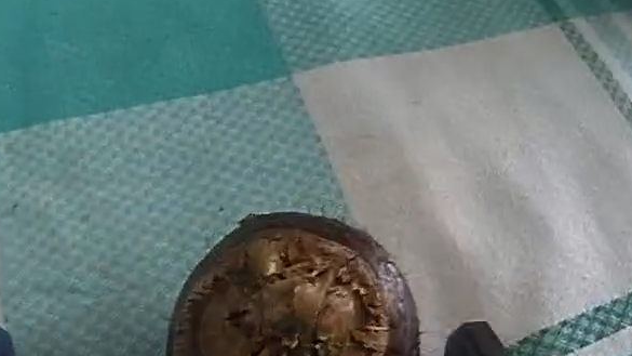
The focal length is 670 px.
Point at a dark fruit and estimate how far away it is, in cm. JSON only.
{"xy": [293, 342], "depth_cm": 9.5}
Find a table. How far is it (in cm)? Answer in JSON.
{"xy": [123, 2], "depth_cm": 17.2}
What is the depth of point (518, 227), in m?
0.131
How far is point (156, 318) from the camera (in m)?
0.123
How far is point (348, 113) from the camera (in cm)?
14.9
